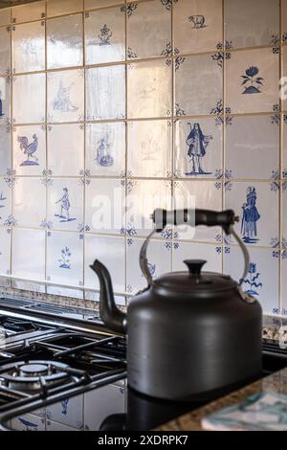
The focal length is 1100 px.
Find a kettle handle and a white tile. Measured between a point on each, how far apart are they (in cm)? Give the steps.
Kettle handle: pixel (192, 221), depth ≈ 167.8 cm
White tile: pixel (252, 80), depth ≈ 221.5 cm
Offset across the image ≈ 31.8 cm
Depth offset = 221.5 - 167.8 = 53.7 cm
Total distance = sqrt(offset across the image^2 + depth offset^2) = sqrt(31.8^2 + 53.7^2) = 62.4 cm
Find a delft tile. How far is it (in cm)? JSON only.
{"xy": [256, 275], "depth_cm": 223.5}
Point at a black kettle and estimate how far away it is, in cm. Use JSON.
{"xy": [187, 323], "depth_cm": 157.8}
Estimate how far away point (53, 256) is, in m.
2.609
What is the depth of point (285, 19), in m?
2.158
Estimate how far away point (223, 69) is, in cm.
225.8
